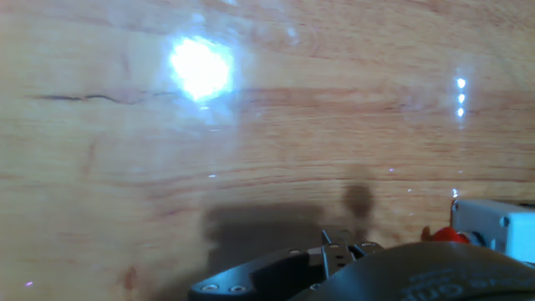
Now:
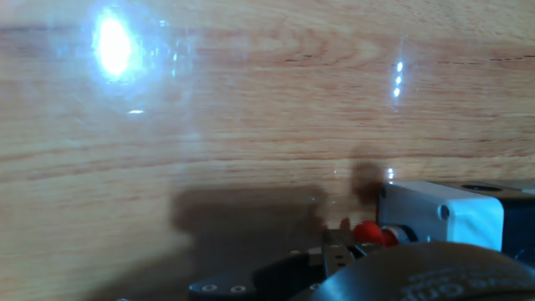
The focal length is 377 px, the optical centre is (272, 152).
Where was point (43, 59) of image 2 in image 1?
[231, 110]
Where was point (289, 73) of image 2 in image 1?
[388, 117]
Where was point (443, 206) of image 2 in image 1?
[505, 217]
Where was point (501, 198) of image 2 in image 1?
out of view
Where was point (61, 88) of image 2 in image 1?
[240, 129]
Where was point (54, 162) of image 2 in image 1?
[233, 178]
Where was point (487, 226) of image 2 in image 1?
out of view
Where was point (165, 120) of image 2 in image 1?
[303, 151]
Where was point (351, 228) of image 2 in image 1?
[431, 233]
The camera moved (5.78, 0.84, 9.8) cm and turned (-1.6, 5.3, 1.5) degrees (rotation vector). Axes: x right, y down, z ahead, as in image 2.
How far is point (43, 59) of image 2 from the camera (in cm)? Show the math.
Match in image 1: (231, 110)
Lens distortion: small
Corrected for the turn = (231, 110) rotated by (1.6, -5.3, -1.5) degrees = (194, 100)
Parallax in x = 194 - 43 = 151 px
Pixels from centre = 194 - 272 = -78 px
Depth = (focal length × move right - pixels from centre × move ahead) / parallax = (377 × 5.78 - (-78) × 9.8) / 151 = (2179.06 - (-764.4)) / 151 = 2943.46 / 151 = 19.5 cm
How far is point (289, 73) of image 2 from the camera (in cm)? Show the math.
Match in image 1: (388, 117)
Lens distortion: small
Corrected for the turn = (388, 117) rotated by (1.6, -5.3, -1.5) degrees = (350, 105)
Parallax in x = 350 - 289 = 61 px
Pixels from centre = 350 - 272 = 78 px
Depth = (focal length × move right - pixels from centre × move ahead) / parallax = (377 × 5.78 - 78 × 9.8) / 61 = (2179.06 - 764.4) / 61 = 1414.66 / 61 = 23.2 cm
